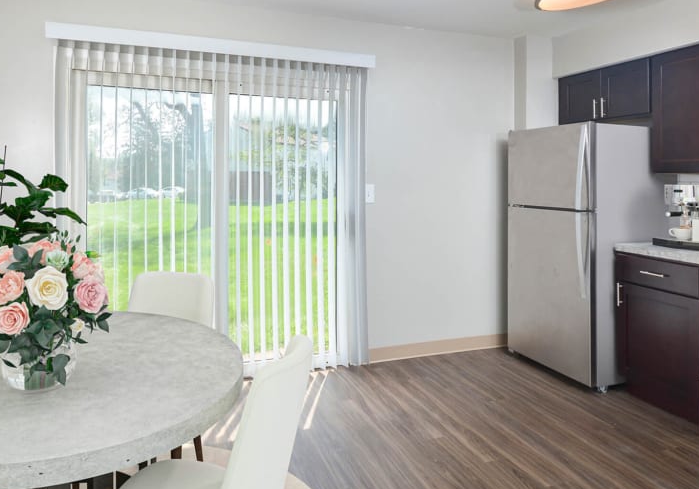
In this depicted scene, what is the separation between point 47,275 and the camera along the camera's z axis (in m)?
1.33

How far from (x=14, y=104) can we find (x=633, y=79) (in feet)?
13.2

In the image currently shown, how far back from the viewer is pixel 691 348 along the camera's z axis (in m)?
2.93

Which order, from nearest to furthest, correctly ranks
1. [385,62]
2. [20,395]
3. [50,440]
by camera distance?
[50,440], [20,395], [385,62]

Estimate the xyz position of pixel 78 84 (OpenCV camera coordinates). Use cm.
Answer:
(-167, -99, 313)

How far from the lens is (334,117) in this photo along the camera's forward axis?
3.74m

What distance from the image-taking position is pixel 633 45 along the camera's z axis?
345 cm

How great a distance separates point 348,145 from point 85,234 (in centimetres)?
184

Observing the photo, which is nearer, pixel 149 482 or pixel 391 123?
pixel 149 482

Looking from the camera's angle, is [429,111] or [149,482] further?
[429,111]

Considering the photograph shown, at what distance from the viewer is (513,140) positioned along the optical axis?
3948 mm

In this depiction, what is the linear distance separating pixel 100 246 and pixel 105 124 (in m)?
0.77

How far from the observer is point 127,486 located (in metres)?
1.52

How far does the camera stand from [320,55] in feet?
11.7

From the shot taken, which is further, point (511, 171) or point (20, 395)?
point (511, 171)

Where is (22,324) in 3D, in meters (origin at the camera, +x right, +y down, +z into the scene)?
(-0.80, 0.19, 1.30)

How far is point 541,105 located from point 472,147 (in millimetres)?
658

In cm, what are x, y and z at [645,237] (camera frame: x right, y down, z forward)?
(201, -5, 354)

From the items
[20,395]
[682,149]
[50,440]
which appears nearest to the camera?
[50,440]

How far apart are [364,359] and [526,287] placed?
132 cm

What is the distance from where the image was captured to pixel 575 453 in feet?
8.72

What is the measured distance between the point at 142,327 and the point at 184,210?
1.55 m

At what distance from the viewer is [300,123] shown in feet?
12.0
